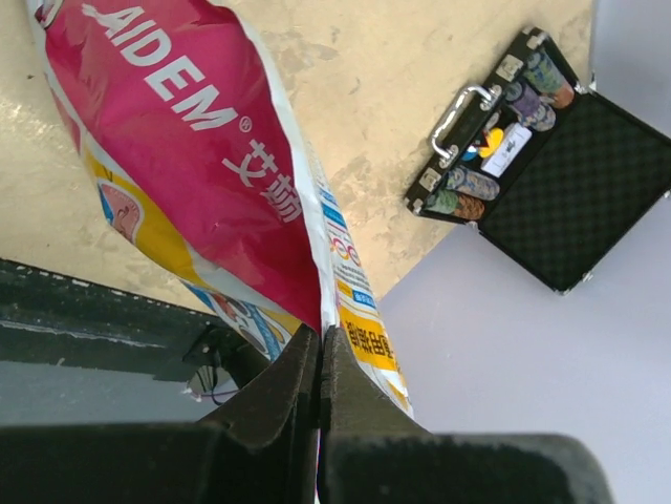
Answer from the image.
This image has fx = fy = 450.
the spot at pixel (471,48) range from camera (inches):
22
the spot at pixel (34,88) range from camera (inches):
13
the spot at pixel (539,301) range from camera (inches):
32
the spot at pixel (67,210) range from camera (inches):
16
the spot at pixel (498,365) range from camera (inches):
32
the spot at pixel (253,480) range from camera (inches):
2
